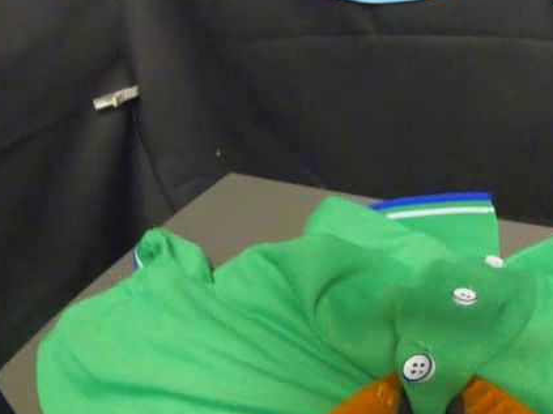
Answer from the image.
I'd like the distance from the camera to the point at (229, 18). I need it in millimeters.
744mm
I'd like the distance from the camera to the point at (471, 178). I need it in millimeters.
704mm
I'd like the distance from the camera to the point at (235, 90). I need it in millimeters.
850mm
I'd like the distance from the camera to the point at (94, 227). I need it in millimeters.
920mm
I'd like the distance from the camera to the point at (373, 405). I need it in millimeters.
118mm
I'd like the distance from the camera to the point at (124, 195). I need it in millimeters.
957mm
